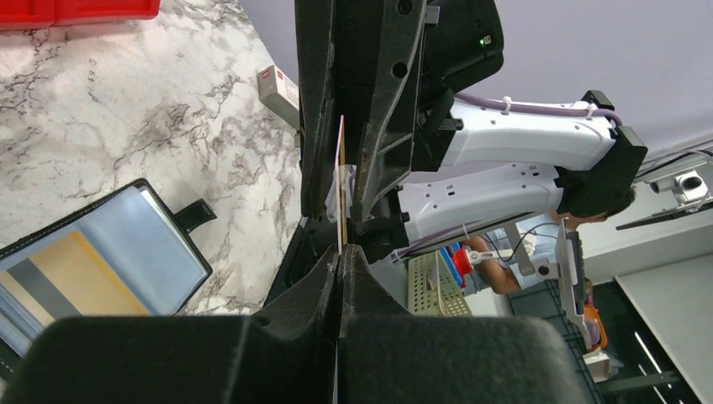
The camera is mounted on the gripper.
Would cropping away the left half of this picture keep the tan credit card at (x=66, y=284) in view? no
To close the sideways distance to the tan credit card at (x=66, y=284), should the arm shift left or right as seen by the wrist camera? left
